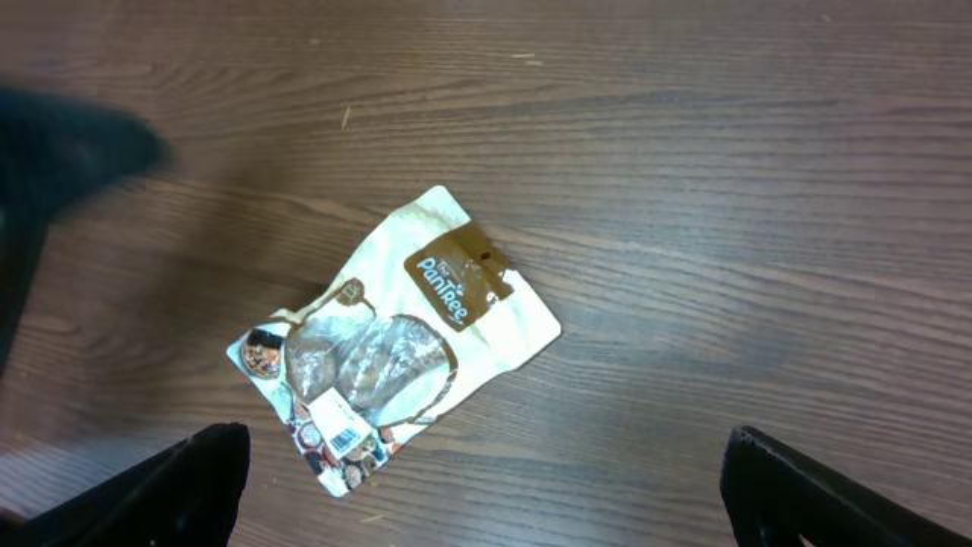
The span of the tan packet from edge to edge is 5.5 in.
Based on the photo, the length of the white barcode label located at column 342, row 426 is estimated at 1.9 in.
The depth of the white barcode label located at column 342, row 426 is 15.2 in.
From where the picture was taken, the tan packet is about 14.6 in away.
